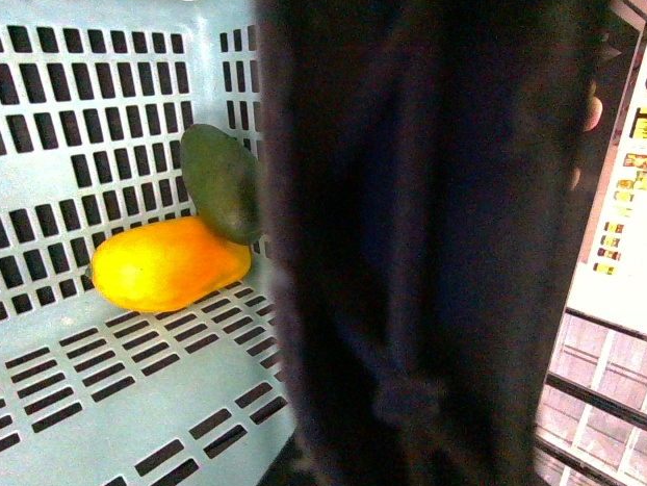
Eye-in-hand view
Locate a mango and estimate the distance from the camera (mm).
(165, 264), 281 mm
From where this photo was taken, how far away is pixel (150, 175)?
304 mm
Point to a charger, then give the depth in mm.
Not in frame
